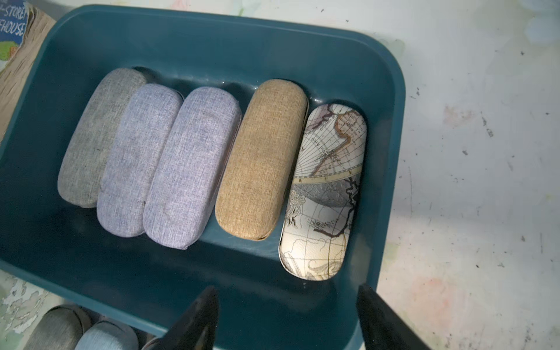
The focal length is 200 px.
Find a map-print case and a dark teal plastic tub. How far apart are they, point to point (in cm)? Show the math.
Map-print case: at (325, 184), depth ≈ 18.0 cm
Dark teal plastic tub: at (138, 281), depth ≈ 18.6 cm
Offset across the image ≈ 19.5 cm
Depth offset = 18.6 - 18.0 = 0.6 cm
Distance = √(offset across the image² + depth offset²) = √(19.5² + 0.6²) = 19.5 cm
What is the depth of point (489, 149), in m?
0.202
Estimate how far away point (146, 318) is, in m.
0.149
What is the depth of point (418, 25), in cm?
23.3
